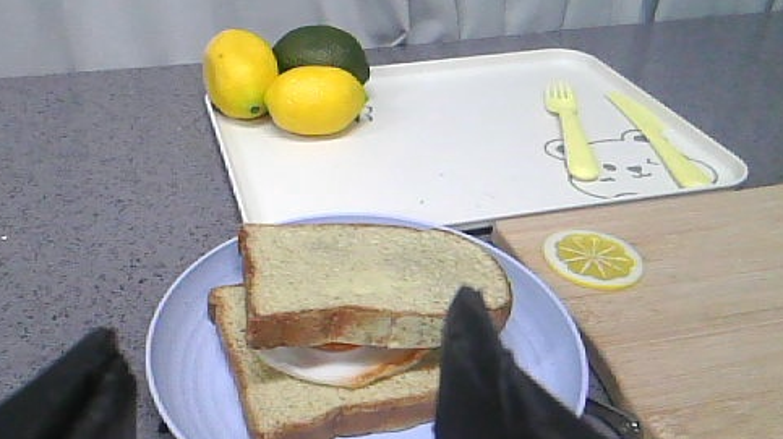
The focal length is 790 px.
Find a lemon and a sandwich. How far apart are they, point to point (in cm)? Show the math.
Lemon: pixel (240, 67), depth ~ 65.0 cm
Sandwich: pixel (329, 326), depth ~ 38.4 cm
Gap in the image plane ~ 18.4 cm
Depth gap = 65.0 - 38.4 = 26.6 cm
Straight-line distance = sqrt(gap in the image plane**2 + depth gap**2) = sqrt(18.4**2 + 26.6**2) = 32.3 cm
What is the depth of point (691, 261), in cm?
49.9
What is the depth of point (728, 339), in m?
0.44
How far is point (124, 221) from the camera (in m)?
0.56
